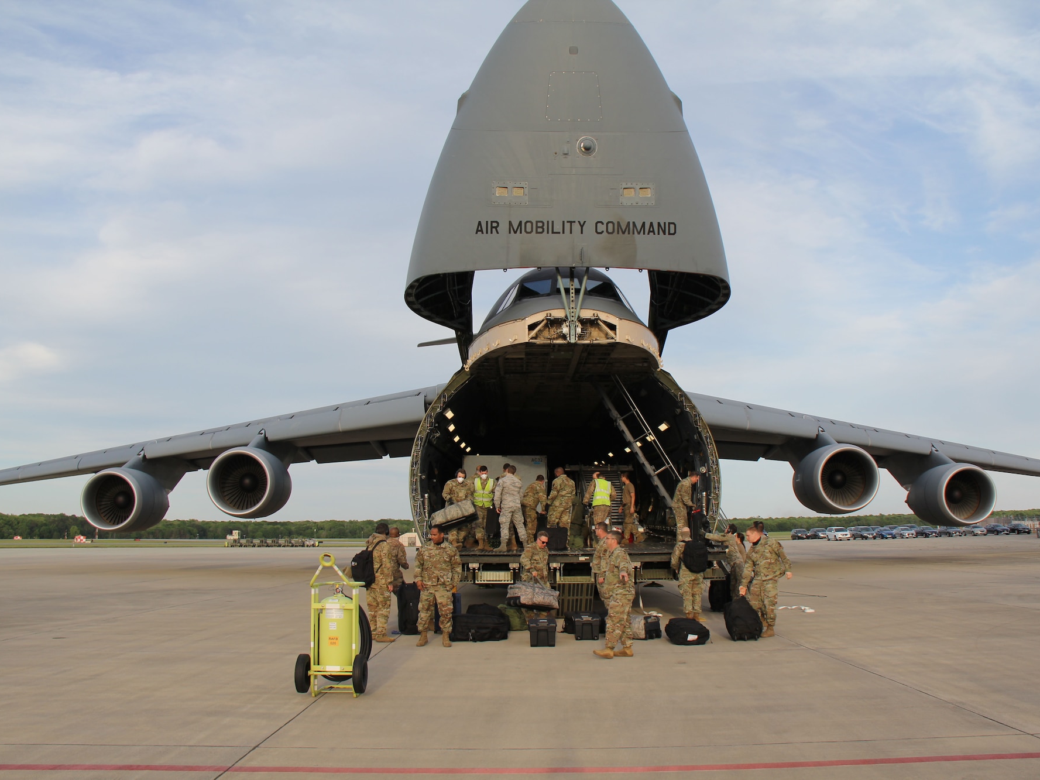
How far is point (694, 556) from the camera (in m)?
7.770
